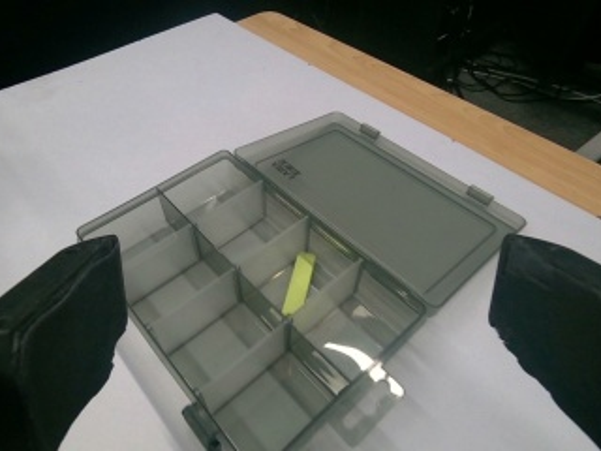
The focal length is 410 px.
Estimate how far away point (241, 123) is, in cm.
42.1
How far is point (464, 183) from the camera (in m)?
0.342
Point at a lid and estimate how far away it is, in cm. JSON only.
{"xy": [423, 222], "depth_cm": 32.2}
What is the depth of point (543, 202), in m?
0.341
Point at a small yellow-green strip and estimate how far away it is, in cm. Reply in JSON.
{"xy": [305, 260], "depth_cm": 29.3}
